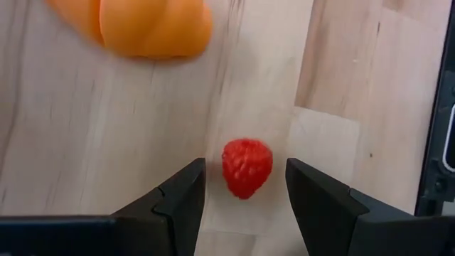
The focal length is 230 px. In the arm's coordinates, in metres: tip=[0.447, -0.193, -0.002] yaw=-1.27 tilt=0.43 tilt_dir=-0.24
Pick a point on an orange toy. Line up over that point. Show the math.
Orange toy: pixel (153, 29)
Where the gripper would land: (250, 170)
Error right in the picture ≈ -0.041 m
Error up in the picture ≈ 0.056 m
Picture right, in the arm's axes = (cos(yaw), sin(yaw)) = (cos(-1.27), sin(-1.27)) = (0.296, -0.955)
Picture up, in the arm's axes = (-sin(yaw), cos(yaw)) = (0.955, 0.296)
Move = error right * picture right + error up * picture up = -0.041 * (0.296, -0.955) + 0.056 * (0.955, 0.296) = (0.041, 0.056) m
New position = tip + move = (0.447, -0.193) + (0.041, 0.056) = (0.488, -0.137) m
Distance to move = sqrt(0.041^2 + 0.056^2) = 0.069 m
Lined up before the move (within 0.02 m)? 0.069 >= 0.02, so no
